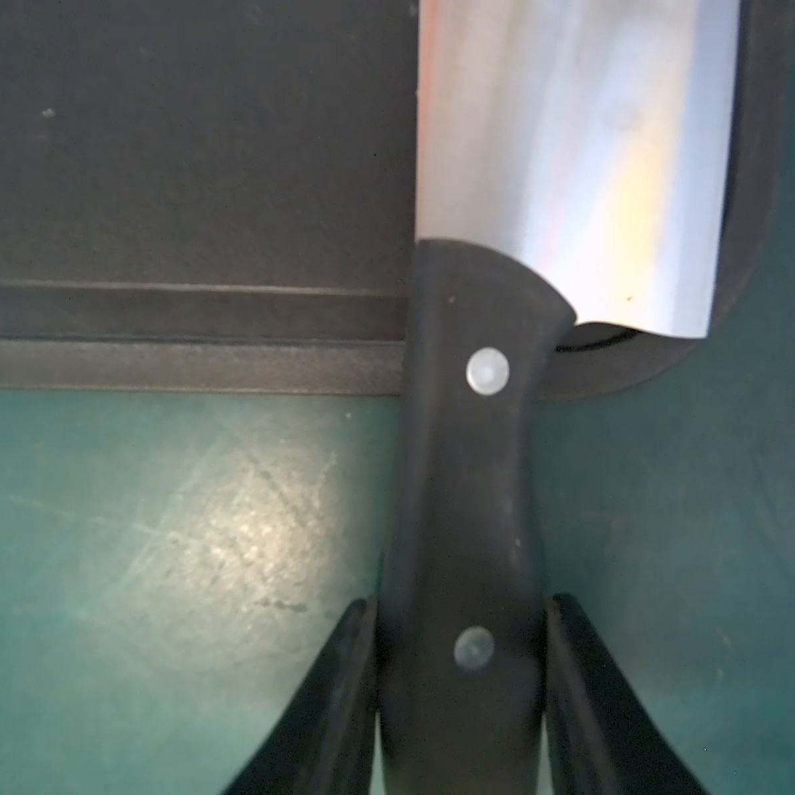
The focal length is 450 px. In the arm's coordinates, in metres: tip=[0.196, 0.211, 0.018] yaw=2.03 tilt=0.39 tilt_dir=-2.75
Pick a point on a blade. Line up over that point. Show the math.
Blade: pixel (577, 103)
Spot straight below the gripper: (467, 647)
Error right in the picture ≈ 0.018 m
Error up in the picture ≈ 0.099 m
Picture right, in the arm's axes = (cos(yaw), sin(yaw)) = (cos(2.03), sin(2.03)) = (-0.443, 0.896)
Picture up, in the arm's axes = (-sin(yaw), cos(yaw)) = (-0.896, -0.443)
Move = error right * picture right + error up * picture up = 0.018 * (-0.443, 0.896) + 0.099 * (-0.896, -0.443) = (-0.097, -0.028) m
Target = tip + move = (0.196, 0.211) + (-0.097, -0.028) = (0.099, 0.183) m
Distance to move = sqrt((-0.097)^2 + (-0.028)^2) = 0.101 m
Lined up to begin with (within 0.02 m)? 0.101 >= 0.02, so no
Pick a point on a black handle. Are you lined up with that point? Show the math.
Black handle: pixel (462, 556)
Spot straight below the gripper: (467, 647)
Error right in the picture ≈ -0.002 m
Error up in the picture ≈ 0.027 m
Picture right, in the arm's axes = (cos(yaw), sin(yaw)) = (cos(2.03), sin(2.03)) = (-0.443, 0.896)
Picture up, in the arm's axes = (-sin(yaw), cos(yaw)) = (-0.896, -0.443)
Move = error right * picture right + error up * picture up = -0.002 * (-0.443, 0.896) + 0.027 * (-0.896, -0.443) = (-0.023, -0.014) m
Target = tip + move = (0.196, 0.211) + (-0.023, -0.014) = (0.173, 0.197) m
Distance to move = sqrt((-0.023)^2 + (-0.014)^2) = 0.027 m
Lined up (within 0.02 m)? 0.027 >= 0.02, so no
